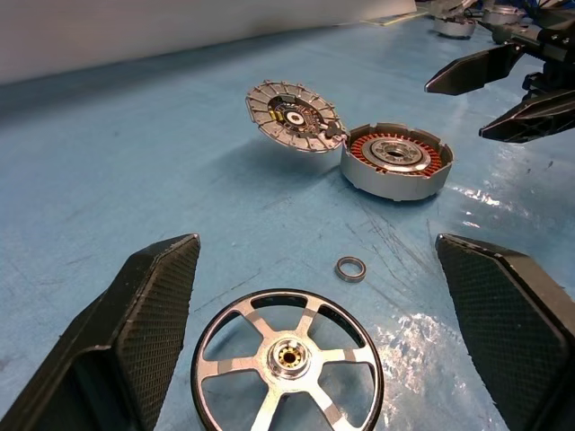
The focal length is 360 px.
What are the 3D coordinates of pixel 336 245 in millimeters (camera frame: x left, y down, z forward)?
(-36, 20, 255)

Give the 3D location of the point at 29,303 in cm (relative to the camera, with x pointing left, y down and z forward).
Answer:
(15.1, 5.0, 20.6)

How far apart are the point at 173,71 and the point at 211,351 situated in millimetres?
443

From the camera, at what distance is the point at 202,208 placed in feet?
0.912

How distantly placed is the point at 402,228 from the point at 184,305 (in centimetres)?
21.5

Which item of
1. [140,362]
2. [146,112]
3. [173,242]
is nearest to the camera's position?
[140,362]

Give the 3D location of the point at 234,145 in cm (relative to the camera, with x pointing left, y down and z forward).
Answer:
(5.1, -7.1, 35.3)

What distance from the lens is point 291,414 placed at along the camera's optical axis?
168mm

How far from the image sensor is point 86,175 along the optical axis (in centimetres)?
30.5

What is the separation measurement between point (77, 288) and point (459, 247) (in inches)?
8.45

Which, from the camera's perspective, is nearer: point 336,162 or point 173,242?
point 173,242

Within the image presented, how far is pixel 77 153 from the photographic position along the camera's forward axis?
1.090 ft

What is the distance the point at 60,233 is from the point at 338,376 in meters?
0.212

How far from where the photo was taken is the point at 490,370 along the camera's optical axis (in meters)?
0.079

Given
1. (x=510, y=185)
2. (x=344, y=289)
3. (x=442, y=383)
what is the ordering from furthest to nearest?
(x=510, y=185)
(x=344, y=289)
(x=442, y=383)

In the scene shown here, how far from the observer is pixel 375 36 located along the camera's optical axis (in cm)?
74.0

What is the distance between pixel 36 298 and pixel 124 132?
21.0cm

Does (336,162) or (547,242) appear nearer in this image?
(547,242)

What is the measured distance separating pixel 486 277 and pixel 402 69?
0.568 meters

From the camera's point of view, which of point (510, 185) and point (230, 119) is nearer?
point (510, 185)

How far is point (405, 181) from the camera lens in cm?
27.5

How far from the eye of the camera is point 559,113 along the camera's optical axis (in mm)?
211

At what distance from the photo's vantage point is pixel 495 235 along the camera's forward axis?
0.273m
